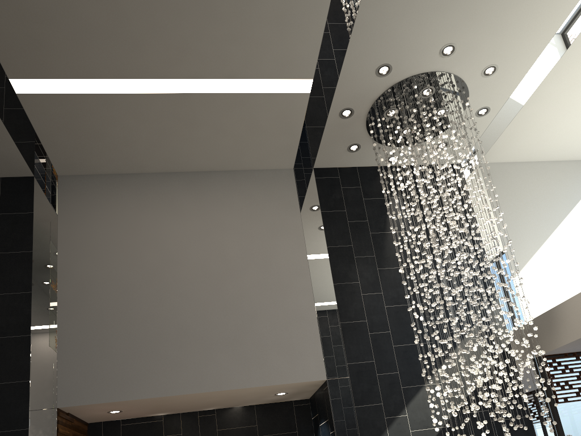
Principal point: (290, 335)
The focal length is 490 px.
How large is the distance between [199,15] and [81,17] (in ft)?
3.52

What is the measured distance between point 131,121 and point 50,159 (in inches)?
50.5

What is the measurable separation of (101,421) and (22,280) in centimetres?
217

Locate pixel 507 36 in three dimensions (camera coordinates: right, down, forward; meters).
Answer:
(2.38, -3.27, 5.36)

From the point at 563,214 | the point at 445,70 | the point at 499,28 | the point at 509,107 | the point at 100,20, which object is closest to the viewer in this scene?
the point at 100,20

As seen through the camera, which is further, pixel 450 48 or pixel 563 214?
pixel 563 214

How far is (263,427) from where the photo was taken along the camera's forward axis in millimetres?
7174

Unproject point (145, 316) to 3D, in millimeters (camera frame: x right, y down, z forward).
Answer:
(-1811, -239, 6112)

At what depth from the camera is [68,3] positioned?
437 centimetres

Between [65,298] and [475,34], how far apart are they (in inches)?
220

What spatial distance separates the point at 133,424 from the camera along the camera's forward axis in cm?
694

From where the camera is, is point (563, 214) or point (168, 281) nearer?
point (168, 281)

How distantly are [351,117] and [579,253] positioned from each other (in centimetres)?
400

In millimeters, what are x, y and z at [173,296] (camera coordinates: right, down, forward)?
(-1489, -505, 6246)

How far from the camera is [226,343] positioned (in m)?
6.15

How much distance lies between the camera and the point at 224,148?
648 centimetres

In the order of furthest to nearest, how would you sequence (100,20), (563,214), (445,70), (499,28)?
(563,214) → (445,70) → (499,28) → (100,20)

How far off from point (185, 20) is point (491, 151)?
4.82 metres

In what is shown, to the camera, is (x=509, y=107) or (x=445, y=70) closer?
(x=445, y=70)

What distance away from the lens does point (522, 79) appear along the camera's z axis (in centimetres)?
601

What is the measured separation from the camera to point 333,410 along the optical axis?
6069mm

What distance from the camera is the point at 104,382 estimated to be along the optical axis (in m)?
5.80

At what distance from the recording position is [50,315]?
5959mm
